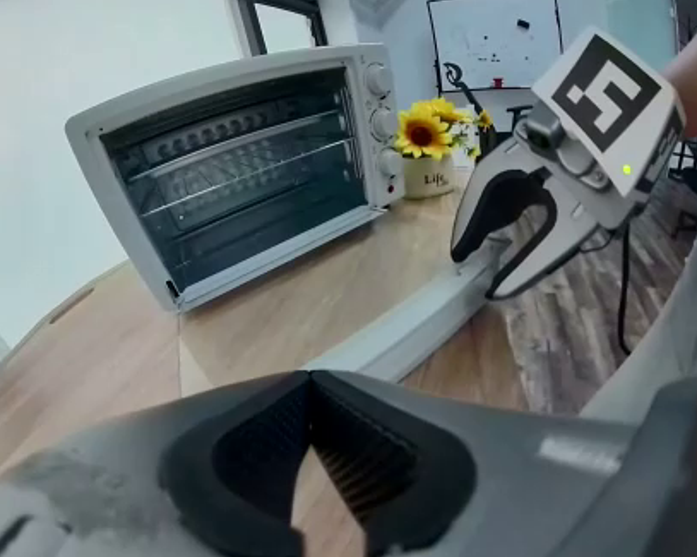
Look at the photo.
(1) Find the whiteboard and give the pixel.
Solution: (492, 43)
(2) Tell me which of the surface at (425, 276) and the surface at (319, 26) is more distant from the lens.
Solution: the surface at (319, 26)
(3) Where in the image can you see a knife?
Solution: I don't see the knife anywhere in the frame.
